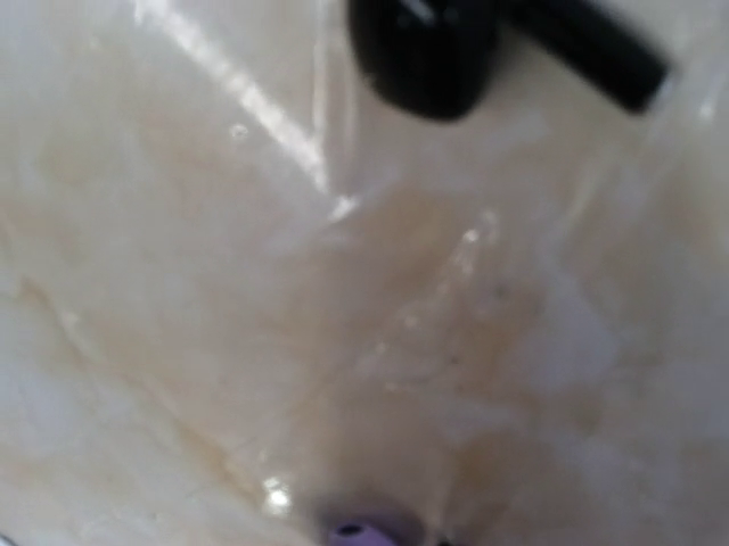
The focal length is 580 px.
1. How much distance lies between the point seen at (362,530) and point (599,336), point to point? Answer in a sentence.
That's roughly 5.4 centimeters.
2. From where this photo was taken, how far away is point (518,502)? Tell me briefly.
8.5 centimeters from the camera.
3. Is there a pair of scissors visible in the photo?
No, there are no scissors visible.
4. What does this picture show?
It shows a blurry close view of a glossy marble-patterned surface with black shapes at the top edge and a bit of a purple object at the bottom.
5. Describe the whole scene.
The camera looks at a shiny, marble-patterned surface in cream, beige and pale grey, with bright reflections and creases. Glossy black shapes, one rounded and one bar-like, sit at the top, and part of a purple object with a dark hole shows at the bottom edge. The image is rather blurry.
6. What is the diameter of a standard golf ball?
About 43 millimetres
